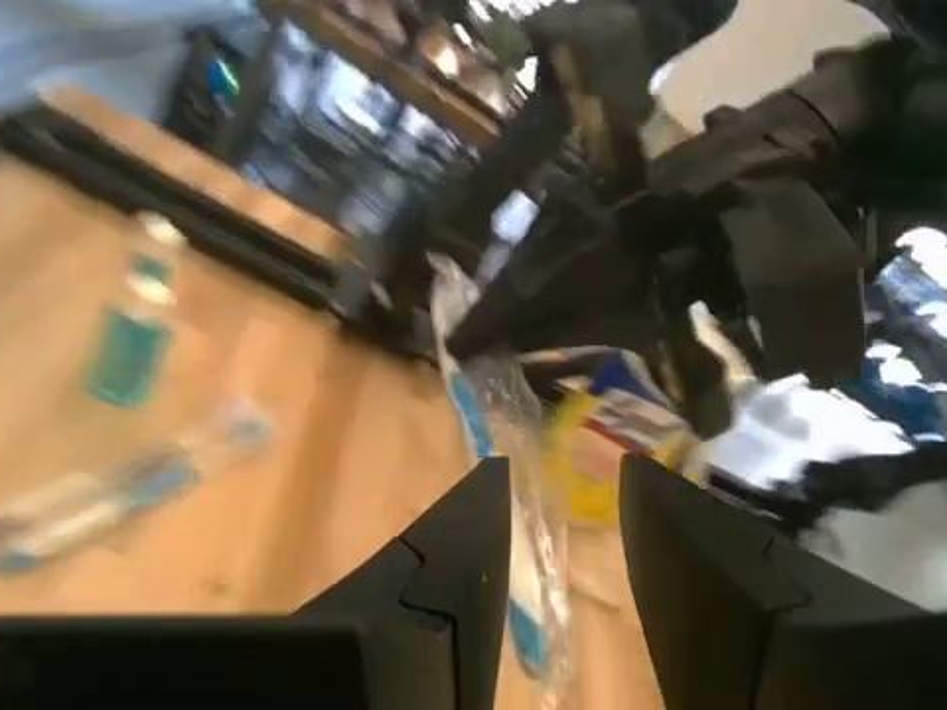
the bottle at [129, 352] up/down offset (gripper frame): Down: 8 cm.
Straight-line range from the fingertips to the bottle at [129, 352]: 39 cm.
